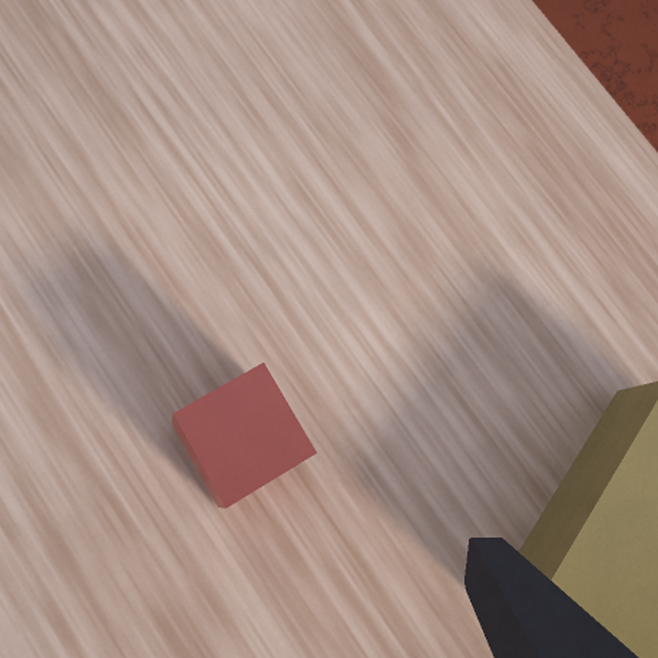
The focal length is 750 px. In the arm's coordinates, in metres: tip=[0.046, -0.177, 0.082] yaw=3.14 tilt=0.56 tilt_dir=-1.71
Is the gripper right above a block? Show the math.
Block: at (242, 436)
Where the gripper would land: (195, 531)
Gap right in the image ≈ 0.011 m
Gap up in the image ≈ 0.028 m
Image right, in the arm's axes = (cos(yaw), sin(yaw)) = (cos(3.14), sin(3.14)) = (-1.000, 0.002)
Image up, in the arm's axes = (-sin(yaw), cos(yaw)) = (-0.002, -1.000)
Move = gap right · image right + gap up · image up = 0.011 · (-1.000, 0.002) + 0.028 · (-0.002, -1.000) = (-0.011, -0.028) m
New position = tip + move = (0.046, -0.177) + (-0.011, -0.028) = (0.035, -0.205) m
Distance to move = √((-0.011)² + (-0.028)²) = 0.030 m
Lined up (within 0.02 m)? 0.030 ≥ 0.02, so no
